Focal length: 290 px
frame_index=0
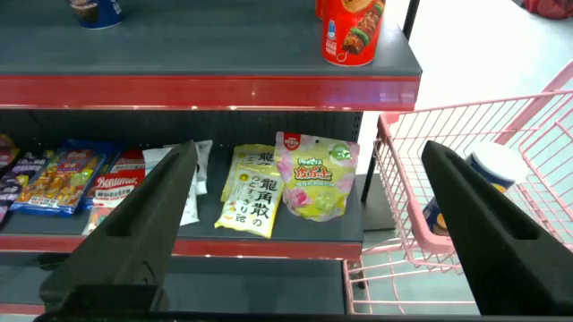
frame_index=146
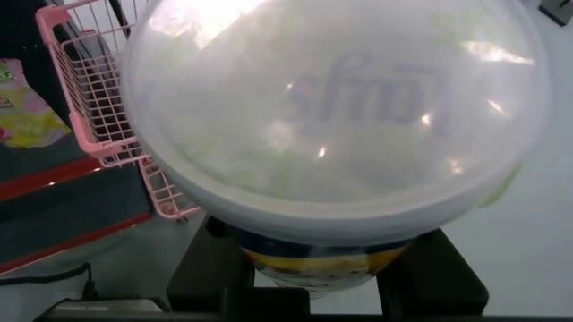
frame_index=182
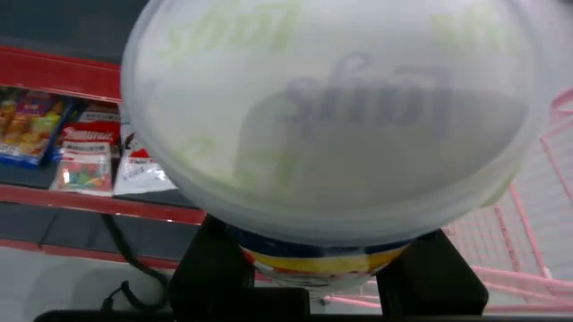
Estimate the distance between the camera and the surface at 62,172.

63.7 cm

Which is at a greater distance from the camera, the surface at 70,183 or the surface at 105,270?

The surface at 105,270

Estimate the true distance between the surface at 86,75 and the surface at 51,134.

49.2 cm

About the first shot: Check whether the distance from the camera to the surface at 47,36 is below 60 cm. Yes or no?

Yes

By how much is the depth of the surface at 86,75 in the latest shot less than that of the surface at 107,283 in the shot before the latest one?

71.4 cm

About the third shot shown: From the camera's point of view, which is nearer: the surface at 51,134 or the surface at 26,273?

The surface at 51,134

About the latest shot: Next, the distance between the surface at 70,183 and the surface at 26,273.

61.7 cm

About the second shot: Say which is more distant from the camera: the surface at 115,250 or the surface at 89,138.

The surface at 115,250

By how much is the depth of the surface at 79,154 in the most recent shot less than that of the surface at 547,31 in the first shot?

184.3 cm

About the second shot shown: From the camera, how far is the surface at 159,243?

107.2 cm

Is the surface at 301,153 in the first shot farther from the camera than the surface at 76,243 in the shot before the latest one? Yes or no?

No

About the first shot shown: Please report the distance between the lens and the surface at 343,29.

31.3 cm

